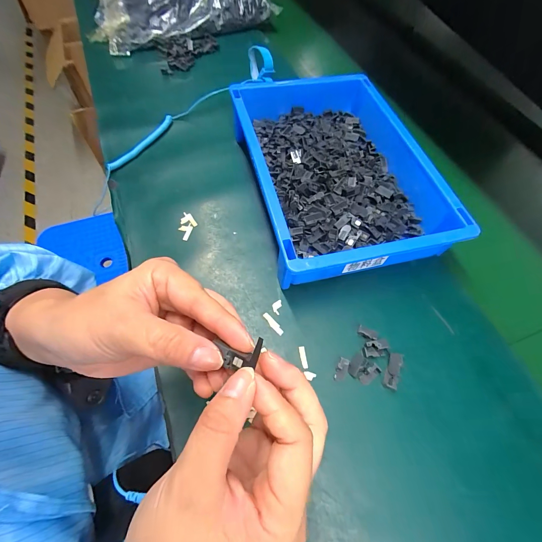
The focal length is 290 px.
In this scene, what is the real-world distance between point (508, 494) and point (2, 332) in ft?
1.319

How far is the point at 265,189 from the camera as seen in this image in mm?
314

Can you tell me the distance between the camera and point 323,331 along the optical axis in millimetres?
305

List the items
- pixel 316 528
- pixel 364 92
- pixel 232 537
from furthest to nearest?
pixel 364 92, pixel 316 528, pixel 232 537

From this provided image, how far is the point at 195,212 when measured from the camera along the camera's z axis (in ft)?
1.258

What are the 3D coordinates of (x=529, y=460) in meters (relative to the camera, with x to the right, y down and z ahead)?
(0.224, 0.164, 0.249)

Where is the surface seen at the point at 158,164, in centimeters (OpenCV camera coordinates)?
(-16.8, -15.8, 42.7)

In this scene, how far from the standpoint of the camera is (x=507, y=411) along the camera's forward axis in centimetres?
26.8

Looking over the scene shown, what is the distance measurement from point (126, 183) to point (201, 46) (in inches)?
14.98

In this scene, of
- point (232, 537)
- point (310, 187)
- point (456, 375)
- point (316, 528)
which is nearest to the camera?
point (232, 537)

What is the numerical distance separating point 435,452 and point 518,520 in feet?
0.230

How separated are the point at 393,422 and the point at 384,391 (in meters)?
0.027

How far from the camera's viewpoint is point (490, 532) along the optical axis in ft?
0.745

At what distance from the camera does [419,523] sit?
0.230 meters

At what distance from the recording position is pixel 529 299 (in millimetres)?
330

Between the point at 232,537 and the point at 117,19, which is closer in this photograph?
the point at 232,537

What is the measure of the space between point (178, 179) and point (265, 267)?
192 mm

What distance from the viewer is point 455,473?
0.245m

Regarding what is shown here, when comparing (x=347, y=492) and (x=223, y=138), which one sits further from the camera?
(x=223, y=138)

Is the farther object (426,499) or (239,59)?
(239,59)

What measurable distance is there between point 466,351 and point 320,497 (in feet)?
0.650

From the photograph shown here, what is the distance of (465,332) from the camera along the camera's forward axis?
303 mm

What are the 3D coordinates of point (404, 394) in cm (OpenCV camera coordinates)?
(12.8, 11.8, 27.6)
